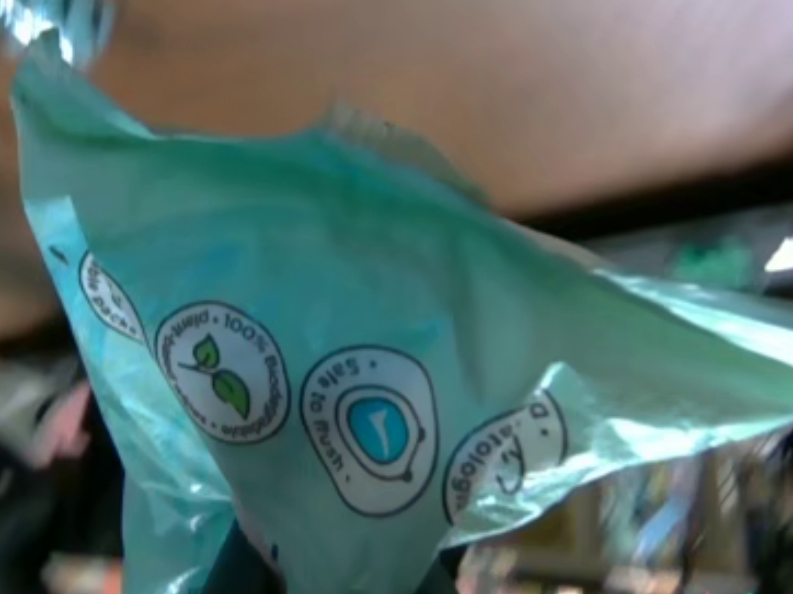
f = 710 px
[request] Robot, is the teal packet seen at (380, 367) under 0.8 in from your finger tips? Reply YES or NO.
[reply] NO
